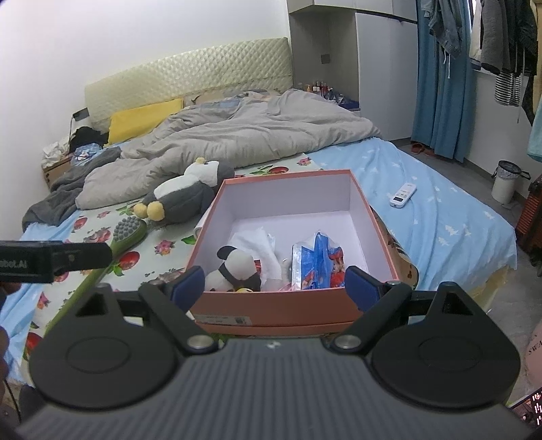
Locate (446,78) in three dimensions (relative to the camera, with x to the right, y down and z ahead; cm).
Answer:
(144.9, -110.8, 154.6)

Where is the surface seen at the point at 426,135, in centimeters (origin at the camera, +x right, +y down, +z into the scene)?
(150.2, -73.1, 209.3)

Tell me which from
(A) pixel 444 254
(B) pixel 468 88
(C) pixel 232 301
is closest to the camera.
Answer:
(C) pixel 232 301

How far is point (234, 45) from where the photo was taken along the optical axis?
5.632 ft

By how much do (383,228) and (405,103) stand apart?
216.4 centimetres

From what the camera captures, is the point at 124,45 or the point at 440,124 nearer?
the point at 124,45

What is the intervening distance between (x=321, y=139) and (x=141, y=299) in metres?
0.95

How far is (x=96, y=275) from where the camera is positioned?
0.49m

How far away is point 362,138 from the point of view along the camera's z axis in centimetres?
102.2

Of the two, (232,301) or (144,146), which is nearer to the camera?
(232,301)

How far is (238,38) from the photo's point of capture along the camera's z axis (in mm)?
1753

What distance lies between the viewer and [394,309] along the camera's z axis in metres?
0.07

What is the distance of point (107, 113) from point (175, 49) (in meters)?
0.78

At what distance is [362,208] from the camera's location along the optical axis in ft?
1.56

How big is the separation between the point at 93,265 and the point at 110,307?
0.10 m

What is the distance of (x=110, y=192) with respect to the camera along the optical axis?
0.79m

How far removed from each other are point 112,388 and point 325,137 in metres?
1.00

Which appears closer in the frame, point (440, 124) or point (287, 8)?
point (287, 8)

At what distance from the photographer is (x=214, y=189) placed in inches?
27.47

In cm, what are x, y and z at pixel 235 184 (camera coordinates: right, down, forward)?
(-9.1, -5.9, 58.4)

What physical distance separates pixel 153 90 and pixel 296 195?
1778 mm

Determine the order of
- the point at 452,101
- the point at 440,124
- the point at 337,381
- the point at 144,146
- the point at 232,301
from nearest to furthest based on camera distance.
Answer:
the point at 337,381 → the point at 232,301 → the point at 144,146 → the point at 452,101 → the point at 440,124

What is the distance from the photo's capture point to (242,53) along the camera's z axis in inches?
69.48
